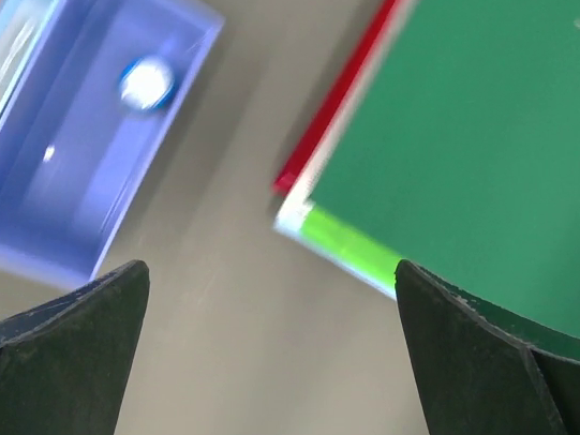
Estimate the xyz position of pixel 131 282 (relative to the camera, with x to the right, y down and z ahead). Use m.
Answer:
(-0.050, 0.020, 0.131)

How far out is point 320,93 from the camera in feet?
1.104

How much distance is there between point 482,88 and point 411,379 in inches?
10.84

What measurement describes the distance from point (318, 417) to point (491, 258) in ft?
0.677

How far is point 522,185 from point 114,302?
1.069 ft

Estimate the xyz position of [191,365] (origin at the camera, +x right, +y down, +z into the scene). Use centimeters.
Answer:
(-7.9, 11.9, 33.4)

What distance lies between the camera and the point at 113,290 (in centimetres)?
11.7

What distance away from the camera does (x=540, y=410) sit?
2.74 inches

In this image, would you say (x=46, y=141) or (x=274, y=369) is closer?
(x=46, y=141)

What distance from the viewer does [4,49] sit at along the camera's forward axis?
0.806 ft

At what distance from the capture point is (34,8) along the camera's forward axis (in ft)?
0.818

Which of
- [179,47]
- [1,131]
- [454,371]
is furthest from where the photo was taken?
[179,47]

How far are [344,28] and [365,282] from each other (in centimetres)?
21.5

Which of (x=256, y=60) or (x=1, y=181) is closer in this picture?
(x=1, y=181)

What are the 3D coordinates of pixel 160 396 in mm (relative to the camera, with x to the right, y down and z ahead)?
(-103, 142, 329)

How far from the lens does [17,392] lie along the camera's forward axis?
0.242 ft

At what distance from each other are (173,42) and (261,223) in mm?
147

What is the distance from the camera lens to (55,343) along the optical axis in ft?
0.283

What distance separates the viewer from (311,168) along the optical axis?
32.6 cm

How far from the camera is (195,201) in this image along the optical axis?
0.316 meters

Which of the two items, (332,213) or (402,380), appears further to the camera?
(402,380)

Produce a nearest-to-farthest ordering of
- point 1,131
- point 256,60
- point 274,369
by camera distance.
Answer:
point 1,131, point 256,60, point 274,369

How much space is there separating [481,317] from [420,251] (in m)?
0.230
